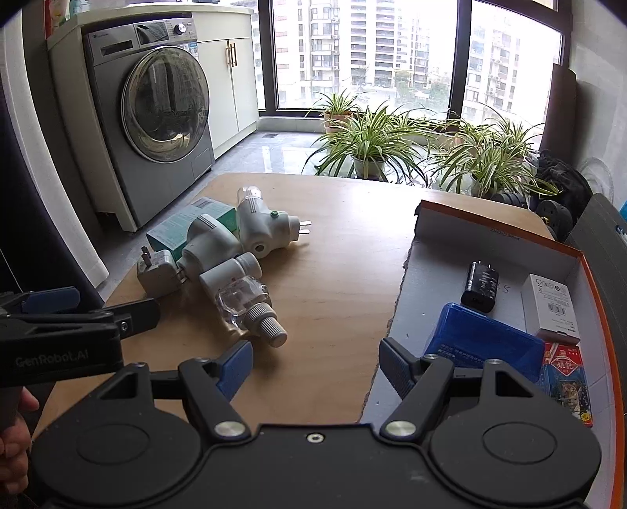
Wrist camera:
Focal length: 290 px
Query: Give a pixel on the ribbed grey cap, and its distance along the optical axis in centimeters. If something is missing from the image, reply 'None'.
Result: (264, 322), 23 centimeters
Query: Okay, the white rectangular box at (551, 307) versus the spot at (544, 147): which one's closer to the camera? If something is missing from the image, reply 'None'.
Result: the white rectangular box at (551, 307)
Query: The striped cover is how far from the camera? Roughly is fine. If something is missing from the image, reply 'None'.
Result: None
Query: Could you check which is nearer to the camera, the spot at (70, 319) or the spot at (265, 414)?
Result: the spot at (70, 319)
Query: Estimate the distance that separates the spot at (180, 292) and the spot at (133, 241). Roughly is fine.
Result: around 90 centimeters
